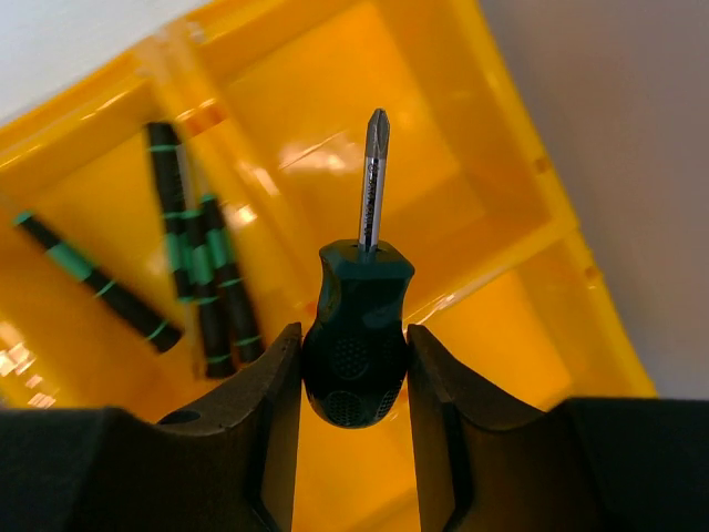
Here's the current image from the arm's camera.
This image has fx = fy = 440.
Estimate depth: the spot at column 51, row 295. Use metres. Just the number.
0.199
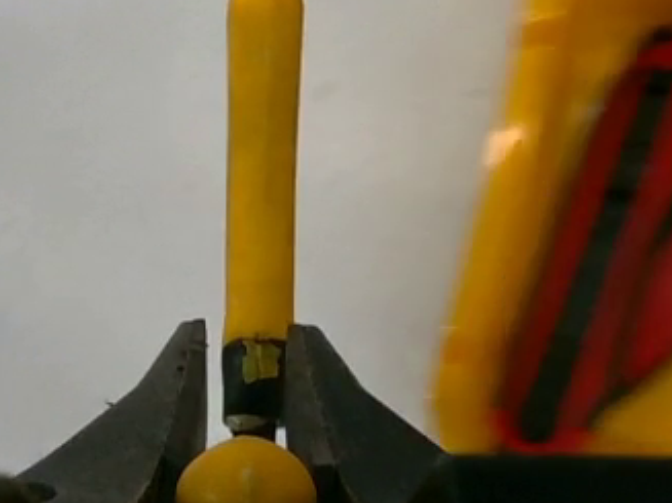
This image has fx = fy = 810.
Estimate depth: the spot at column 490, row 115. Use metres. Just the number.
0.307
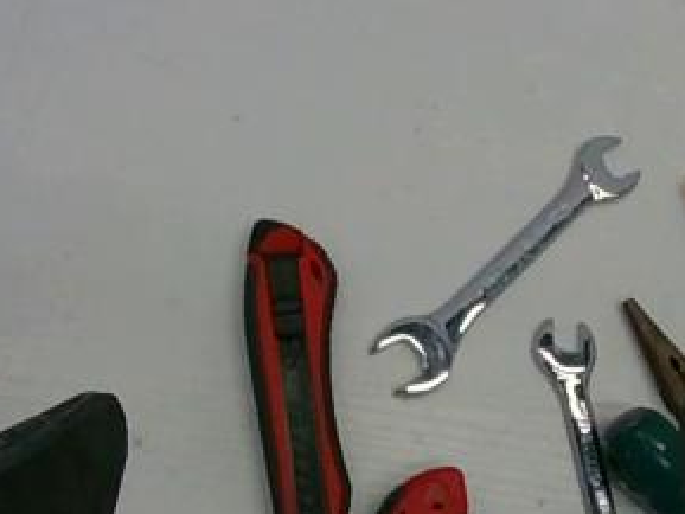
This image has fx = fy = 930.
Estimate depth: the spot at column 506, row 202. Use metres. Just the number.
0.439
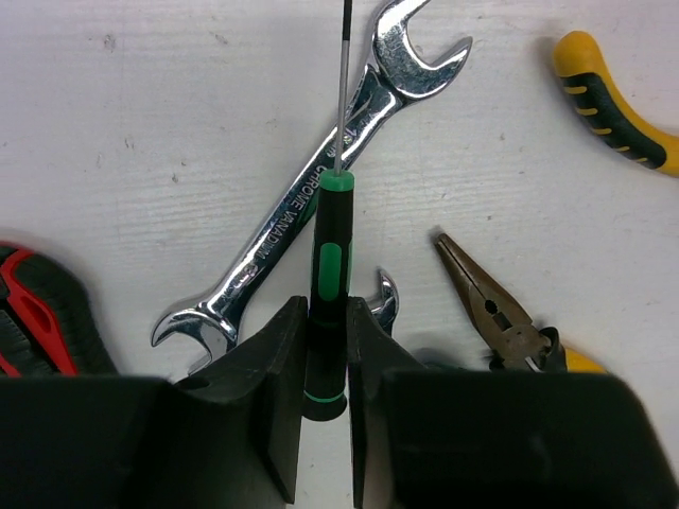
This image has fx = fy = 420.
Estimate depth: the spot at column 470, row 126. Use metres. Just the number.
0.147
